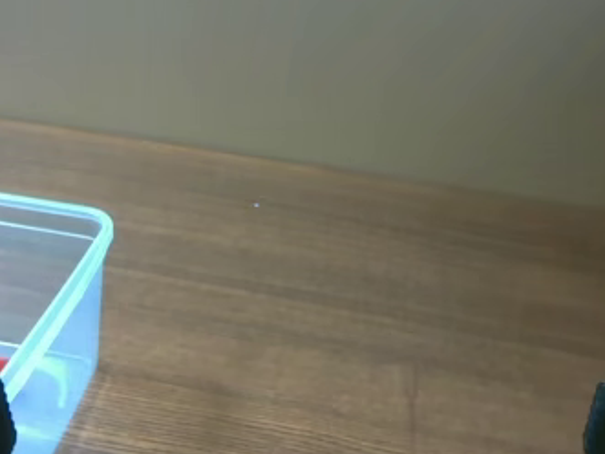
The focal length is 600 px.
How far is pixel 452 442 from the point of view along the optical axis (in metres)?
0.344

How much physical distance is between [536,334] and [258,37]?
37.2 cm

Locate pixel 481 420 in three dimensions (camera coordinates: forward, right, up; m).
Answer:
(0.360, 0.106, -0.114)

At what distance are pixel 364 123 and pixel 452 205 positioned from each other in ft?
0.406

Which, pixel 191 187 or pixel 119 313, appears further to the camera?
pixel 191 187

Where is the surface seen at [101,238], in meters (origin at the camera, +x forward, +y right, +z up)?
(0.292, -0.099, -0.006)

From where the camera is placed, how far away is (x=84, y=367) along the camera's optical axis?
0.331 m

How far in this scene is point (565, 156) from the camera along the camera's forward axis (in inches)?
24.33

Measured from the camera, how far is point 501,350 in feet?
1.369

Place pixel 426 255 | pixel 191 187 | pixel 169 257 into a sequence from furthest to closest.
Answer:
1. pixel 191 187
2. pixel 426 255
3. pixel 169 257

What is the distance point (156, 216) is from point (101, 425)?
0.220 metres

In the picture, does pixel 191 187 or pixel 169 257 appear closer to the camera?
pixel 169 257

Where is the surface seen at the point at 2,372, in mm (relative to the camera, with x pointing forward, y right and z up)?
(210, -106, -51)

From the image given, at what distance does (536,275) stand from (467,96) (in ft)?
0.648

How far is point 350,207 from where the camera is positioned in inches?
22.27

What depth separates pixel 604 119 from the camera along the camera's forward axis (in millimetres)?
596

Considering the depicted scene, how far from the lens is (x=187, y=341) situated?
1.255ft

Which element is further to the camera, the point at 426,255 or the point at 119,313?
the point at 426,255

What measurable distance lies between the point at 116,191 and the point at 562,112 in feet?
1.458

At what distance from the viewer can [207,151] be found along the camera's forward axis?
2.082 feet

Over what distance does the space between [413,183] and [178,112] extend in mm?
264

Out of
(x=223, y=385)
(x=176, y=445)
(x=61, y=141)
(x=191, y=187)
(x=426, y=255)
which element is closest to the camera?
(x=176, y=445)

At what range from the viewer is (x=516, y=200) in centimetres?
63.1
